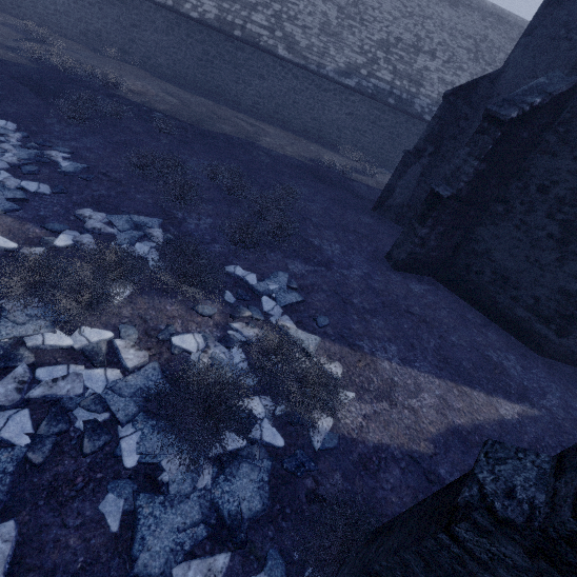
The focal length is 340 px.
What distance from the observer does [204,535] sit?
3214mm

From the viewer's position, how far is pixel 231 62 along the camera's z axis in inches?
616

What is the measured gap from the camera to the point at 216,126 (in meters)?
12.9

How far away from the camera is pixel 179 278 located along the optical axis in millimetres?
5436

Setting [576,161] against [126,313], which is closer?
[126,313]

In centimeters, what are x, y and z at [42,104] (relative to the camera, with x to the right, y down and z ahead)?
(-672, -504, 893)

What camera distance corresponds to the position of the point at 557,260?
7.39 m

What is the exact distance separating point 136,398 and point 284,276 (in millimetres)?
3601

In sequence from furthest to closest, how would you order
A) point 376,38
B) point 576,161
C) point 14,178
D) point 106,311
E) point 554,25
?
1. point 376,38
2. point 554,25
3. point 576,161
4. point 14,178
5. point 106,311

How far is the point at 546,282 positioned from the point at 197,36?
17169 millimetres

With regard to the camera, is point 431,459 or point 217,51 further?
point 217,51

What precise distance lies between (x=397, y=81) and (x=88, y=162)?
1531 cm

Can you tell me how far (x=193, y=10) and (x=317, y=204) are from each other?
1202 centimetres

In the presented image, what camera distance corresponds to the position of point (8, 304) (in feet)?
13.5

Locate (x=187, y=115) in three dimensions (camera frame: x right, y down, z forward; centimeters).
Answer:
(-392, -677, 1275)

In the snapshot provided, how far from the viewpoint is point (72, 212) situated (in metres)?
6.03

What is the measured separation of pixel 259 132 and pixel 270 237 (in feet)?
29.8

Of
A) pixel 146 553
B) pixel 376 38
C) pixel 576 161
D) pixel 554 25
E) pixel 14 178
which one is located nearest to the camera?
pixel 146 553

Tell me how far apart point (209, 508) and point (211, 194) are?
6902 millimetres

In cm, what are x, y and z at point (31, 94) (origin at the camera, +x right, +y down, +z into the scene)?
(-725, -549, 918)

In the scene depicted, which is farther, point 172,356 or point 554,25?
point 554,25

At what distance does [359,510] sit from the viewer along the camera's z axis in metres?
3.95

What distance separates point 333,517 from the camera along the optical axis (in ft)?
11.3
